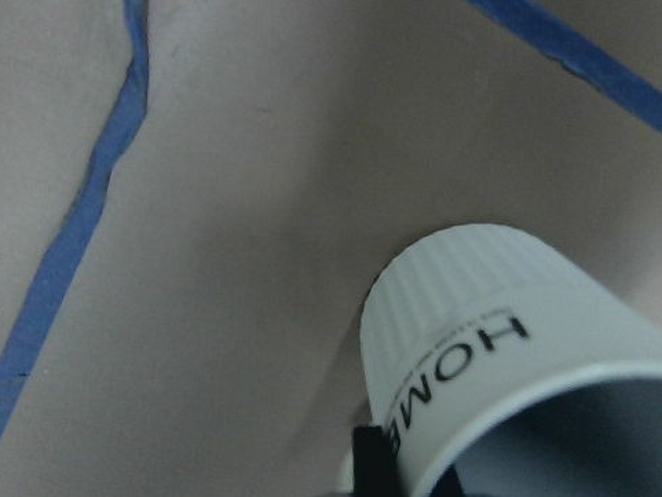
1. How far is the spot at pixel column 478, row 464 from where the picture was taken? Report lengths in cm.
The camera is 19.6 centimeters from the spot at pixel column 478, row 464.
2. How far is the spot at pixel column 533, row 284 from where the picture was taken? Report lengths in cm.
The camera is 15.6 centimeters from the spot at pixel column 533, row 284.
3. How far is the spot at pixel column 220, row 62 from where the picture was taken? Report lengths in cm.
The camera is 17.3 centimeters from the spot at pixel column 220, row 62.
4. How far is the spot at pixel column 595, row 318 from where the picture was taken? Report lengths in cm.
The camera is 14.2 centimeters from the spot at pixel column 595, row 318.
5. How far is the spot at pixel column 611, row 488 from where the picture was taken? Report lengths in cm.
The camera is 17.6 centimeters from the spot at pixel column 611, row 488.
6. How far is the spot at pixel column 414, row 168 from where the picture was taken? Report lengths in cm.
The camera is 19.4 centimeters from the spot at pixel column 414, row 168.
